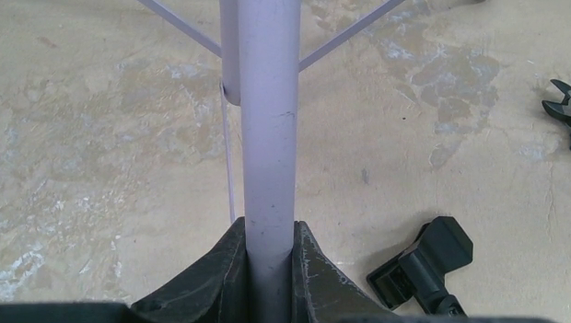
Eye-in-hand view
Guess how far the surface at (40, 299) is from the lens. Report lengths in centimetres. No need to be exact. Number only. 23
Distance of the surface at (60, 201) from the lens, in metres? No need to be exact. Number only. 0.25
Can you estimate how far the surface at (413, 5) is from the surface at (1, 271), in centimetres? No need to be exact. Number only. 35
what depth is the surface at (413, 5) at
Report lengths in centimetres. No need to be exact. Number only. 33
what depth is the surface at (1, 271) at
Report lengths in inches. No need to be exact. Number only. 9
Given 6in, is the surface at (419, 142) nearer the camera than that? No.
